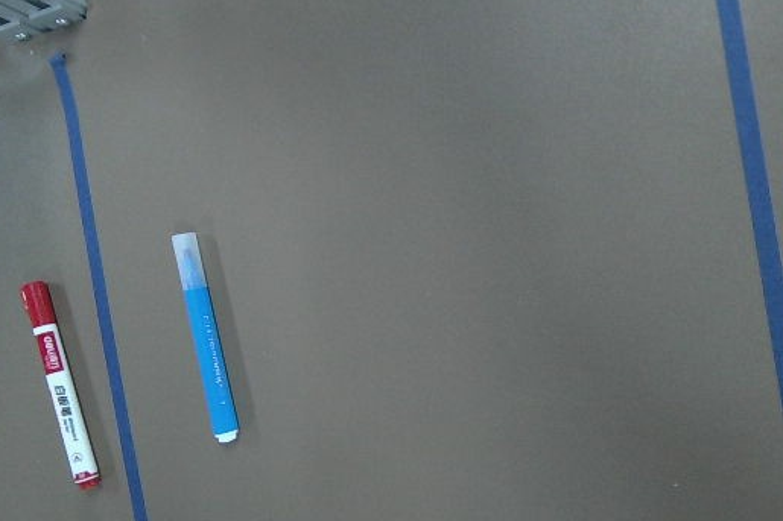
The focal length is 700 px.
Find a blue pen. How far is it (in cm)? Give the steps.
Position in the image: (209, 339)
Endpoints: (183, 232), (228, 442)
Size in the image = √((228 - 183)² + (442 - 232)²) = 215 px
Real size ≈ 13.5 cm
Distance = focal length × real size / size in the image = 700 × 13.5 / 215 = 44.0 cm
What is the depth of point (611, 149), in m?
0.373
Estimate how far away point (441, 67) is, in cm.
39.8
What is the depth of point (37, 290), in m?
0.480
